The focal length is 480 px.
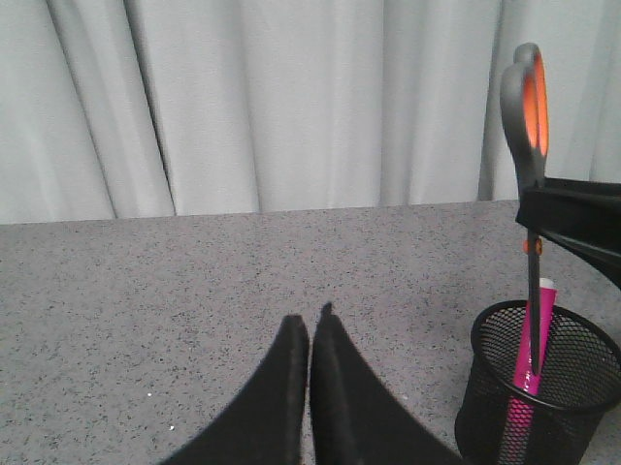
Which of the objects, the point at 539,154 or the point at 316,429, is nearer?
the point at 316,429

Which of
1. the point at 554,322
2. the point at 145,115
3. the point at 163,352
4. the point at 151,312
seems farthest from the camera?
the point at 145,115

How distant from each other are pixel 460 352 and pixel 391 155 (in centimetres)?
27.8

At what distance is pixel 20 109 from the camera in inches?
20.32

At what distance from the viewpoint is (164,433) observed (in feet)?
1.15

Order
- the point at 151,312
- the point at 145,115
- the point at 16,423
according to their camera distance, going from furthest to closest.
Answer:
the point at 145,115
the point at 151,312
the point at 16,423

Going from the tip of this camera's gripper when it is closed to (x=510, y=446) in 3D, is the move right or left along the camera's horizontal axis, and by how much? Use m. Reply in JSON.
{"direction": "right", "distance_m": 0.121}

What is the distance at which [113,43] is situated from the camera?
48.4cm

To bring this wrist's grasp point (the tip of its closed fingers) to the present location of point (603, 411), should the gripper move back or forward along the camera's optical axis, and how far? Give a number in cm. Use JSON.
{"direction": "forward", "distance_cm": 14.5}

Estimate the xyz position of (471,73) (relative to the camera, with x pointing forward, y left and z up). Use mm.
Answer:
(551, -183, 161)

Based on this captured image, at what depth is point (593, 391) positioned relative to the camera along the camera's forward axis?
0.982ft

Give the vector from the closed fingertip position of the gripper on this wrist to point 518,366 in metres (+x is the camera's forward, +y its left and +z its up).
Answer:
(0.193, -0.133, -0.065)

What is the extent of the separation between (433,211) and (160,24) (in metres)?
0.38

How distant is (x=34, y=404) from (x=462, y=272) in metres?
0.41

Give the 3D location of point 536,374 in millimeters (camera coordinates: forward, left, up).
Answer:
(303, -141, -101)

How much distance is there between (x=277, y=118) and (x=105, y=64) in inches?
7.62

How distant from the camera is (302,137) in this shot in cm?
58.5

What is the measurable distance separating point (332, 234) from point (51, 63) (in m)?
0.35

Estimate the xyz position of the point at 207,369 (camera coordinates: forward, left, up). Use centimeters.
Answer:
(39.9, 8.6, -13.0)

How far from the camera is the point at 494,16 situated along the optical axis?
0.53m

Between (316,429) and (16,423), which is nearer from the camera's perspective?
(316,429)

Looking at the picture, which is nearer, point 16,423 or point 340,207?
point 16,423

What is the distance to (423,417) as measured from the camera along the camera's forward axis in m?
0.36

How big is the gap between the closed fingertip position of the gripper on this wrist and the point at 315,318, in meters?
0.34

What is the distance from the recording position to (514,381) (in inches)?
12.24

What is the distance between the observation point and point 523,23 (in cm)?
54.4

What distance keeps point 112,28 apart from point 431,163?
1.275 feet
